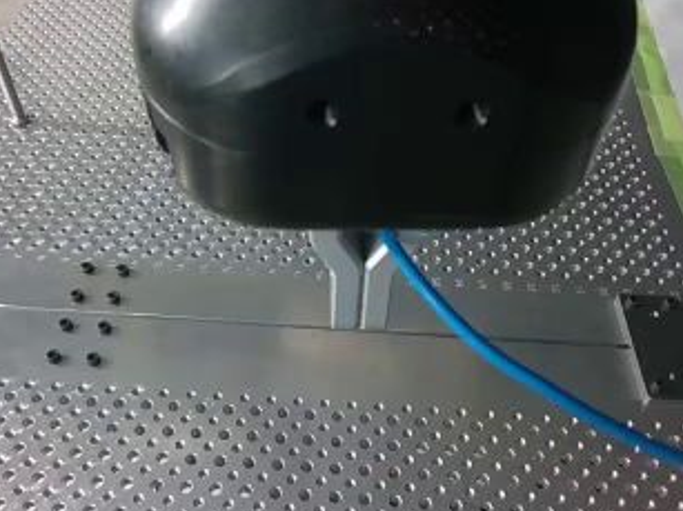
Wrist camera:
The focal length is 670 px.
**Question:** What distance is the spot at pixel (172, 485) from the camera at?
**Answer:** 44.5 cm.

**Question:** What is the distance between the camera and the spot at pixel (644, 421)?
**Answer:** 50.0 cm.

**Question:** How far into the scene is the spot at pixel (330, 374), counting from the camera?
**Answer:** 51.2 cm.

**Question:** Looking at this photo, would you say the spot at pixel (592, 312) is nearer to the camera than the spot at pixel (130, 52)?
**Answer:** Yes.

